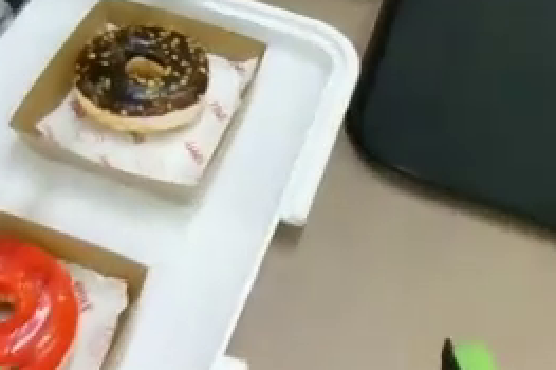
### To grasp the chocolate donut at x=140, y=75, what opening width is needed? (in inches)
Approx. 3.6 in

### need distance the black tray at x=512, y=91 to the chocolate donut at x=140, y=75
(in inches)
Approx. 11.6 in

